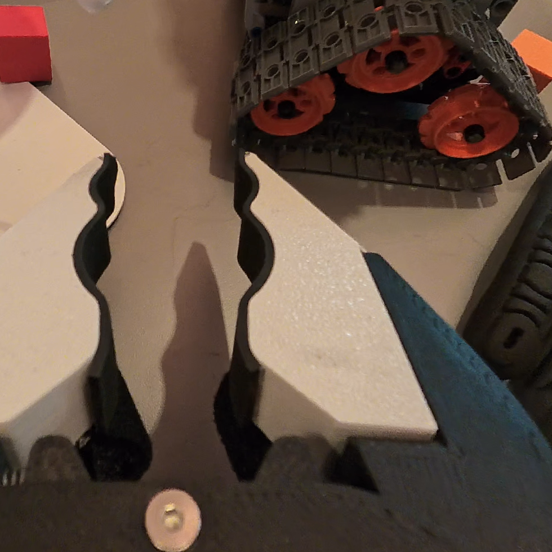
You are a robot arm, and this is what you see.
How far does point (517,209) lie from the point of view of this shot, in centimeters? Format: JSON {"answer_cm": 22.8}
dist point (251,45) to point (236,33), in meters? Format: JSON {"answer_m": 0.068}
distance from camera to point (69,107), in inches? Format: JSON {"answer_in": 7.6}
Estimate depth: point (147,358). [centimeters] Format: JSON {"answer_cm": 16.3}
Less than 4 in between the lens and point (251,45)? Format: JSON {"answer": false}
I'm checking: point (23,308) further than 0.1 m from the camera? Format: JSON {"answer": false}
